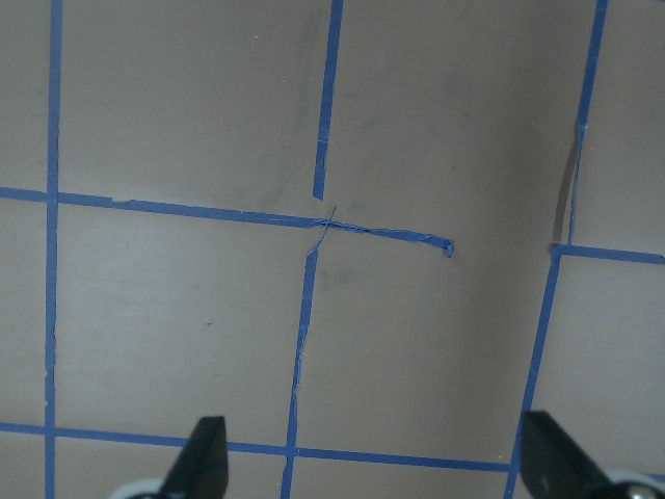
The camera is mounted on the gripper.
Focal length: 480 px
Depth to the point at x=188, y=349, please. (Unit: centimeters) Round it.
Approximately 48 cm.

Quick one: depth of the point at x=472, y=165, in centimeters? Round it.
Approximately 45 cm.

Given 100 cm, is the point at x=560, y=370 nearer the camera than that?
Yes.

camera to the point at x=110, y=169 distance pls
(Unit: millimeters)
Approximately 444 mm.

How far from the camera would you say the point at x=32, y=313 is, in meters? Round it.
Approximately 0.47 m.

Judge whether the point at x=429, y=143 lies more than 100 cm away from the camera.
No.

